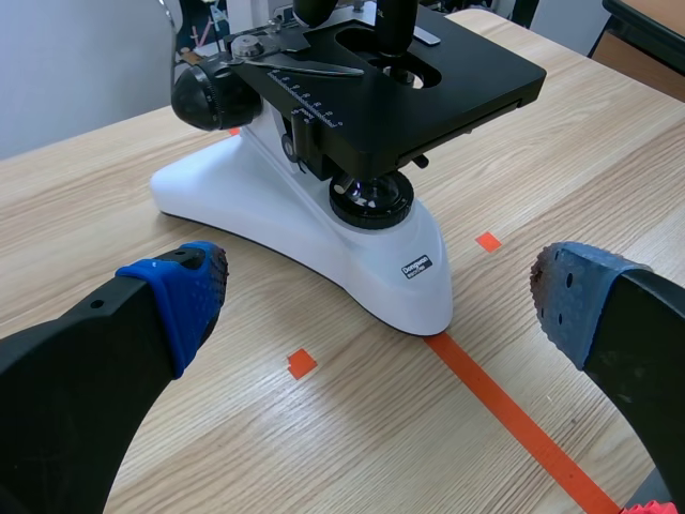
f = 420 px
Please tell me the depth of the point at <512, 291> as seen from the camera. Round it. It's about 0.37 m away.
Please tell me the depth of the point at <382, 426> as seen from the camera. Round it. It's about 0.30 m away.
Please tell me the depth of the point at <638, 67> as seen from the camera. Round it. It's about 0.76 m away.
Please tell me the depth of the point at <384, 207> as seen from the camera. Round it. It's about 0.31 m away.
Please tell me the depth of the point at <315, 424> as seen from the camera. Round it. It's about 0.30 m away.
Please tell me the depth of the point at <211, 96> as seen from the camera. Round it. It's about 0.31 m away.
